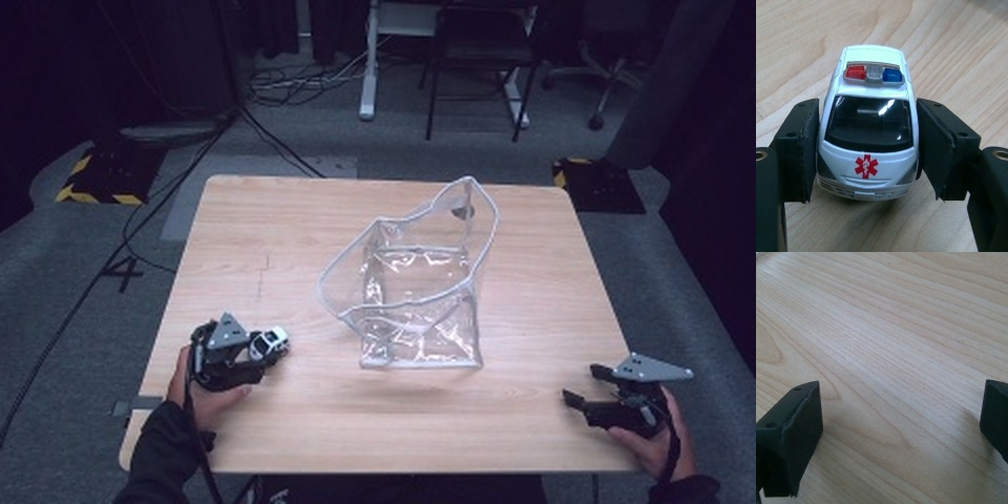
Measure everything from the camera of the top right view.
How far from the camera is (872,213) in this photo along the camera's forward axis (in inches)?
3.99

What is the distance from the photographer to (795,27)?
0.155 m

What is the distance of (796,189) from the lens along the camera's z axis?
0.253ft

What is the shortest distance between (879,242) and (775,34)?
0.144 meters

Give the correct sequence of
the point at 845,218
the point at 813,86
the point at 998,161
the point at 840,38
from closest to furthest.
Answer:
1. the point at 998,161
2. the point at 845,218
3. the point at 813,86
4. the point at 840,38

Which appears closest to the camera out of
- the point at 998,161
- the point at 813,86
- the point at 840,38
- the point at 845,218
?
the point at 998,161

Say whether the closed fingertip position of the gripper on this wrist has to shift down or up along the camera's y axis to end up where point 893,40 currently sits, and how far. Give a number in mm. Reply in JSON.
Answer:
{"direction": "up", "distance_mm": 54}

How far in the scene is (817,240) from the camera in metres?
0.093

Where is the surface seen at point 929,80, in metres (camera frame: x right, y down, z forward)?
(0.029, -0.028, 0.145)

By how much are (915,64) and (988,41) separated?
6.1 centimetres

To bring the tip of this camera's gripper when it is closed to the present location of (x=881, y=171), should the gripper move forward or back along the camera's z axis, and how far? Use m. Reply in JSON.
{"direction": "back", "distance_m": 0.026}

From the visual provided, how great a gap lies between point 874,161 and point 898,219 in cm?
3.7

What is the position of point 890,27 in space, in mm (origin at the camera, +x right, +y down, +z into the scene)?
(6, -71, 166)

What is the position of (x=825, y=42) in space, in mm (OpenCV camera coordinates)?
(-38, -57, 151)

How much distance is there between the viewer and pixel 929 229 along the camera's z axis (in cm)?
10.2

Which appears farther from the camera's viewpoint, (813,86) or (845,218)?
(813,86)

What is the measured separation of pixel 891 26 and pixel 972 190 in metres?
0.129

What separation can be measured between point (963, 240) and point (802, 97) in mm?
107

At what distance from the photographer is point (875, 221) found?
0.328ft

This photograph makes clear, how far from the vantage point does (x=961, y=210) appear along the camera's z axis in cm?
10.8

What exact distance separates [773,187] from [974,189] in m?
0.063

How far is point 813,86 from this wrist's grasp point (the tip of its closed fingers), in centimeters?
4.4

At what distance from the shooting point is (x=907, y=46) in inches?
6.21

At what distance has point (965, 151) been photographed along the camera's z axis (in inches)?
3.10

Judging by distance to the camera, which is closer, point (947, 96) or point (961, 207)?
point (961, 207)

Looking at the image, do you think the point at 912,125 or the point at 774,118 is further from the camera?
the point at 774,118

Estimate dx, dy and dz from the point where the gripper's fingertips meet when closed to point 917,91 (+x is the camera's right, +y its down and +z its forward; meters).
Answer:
(0.029, -0.016, 0.032)
